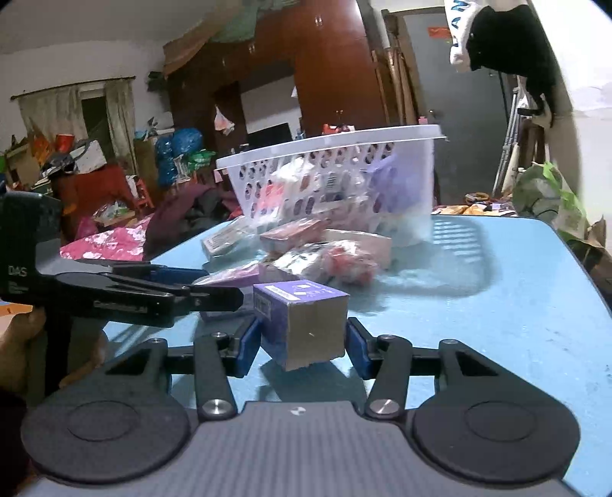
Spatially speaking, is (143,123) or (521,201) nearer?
(521,201)

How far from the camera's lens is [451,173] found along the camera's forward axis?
7.205ft

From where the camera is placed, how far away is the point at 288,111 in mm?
2884

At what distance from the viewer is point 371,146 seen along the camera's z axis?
25.1 cm

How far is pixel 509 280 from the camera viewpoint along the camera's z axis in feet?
0.649

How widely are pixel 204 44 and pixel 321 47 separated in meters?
1.513

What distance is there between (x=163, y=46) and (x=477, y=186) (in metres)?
4.161

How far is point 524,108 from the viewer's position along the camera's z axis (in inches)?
32.93

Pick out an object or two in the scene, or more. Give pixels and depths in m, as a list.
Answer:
- small purple box (302, 321): 0.119 m

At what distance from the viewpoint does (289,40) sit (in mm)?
2065

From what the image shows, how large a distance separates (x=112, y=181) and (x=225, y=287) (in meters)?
3.248

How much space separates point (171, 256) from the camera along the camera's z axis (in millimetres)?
433

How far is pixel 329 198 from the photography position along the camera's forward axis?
0.303 metres

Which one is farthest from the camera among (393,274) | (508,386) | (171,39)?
(171,39)

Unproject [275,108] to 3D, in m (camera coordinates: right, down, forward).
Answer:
(-0.331, -1.703, 2.940)

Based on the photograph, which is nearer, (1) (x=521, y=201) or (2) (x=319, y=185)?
(2) (x=319, y=185)

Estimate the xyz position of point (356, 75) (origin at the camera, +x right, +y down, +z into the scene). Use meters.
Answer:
(0.430, -1.495, 1.976)

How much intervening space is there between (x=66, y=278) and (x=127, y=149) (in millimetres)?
3848
